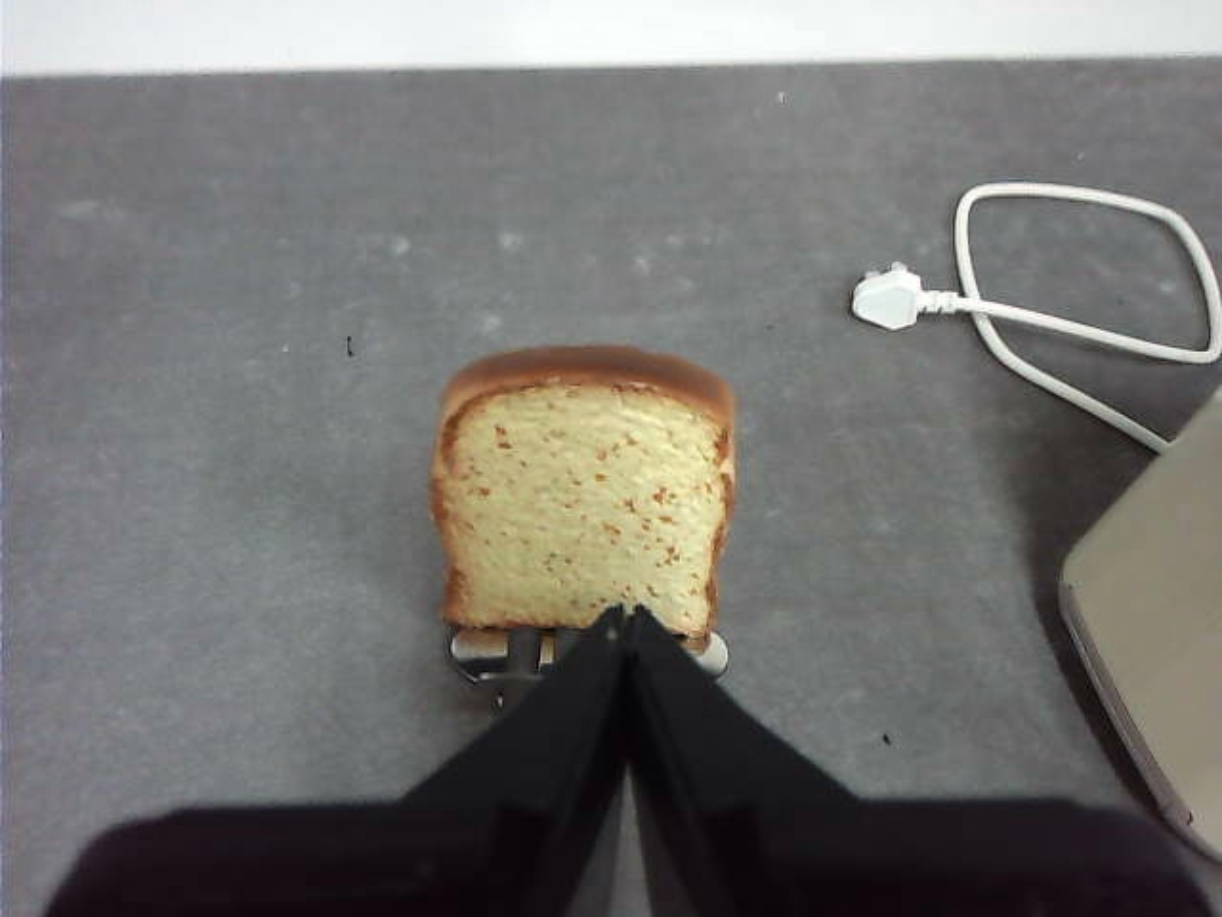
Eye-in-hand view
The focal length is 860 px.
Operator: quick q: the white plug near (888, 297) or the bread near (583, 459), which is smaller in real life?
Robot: white plug
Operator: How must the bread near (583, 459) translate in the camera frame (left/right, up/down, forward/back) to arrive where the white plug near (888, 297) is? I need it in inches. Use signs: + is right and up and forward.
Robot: (6.5, 3.7, 8.0)
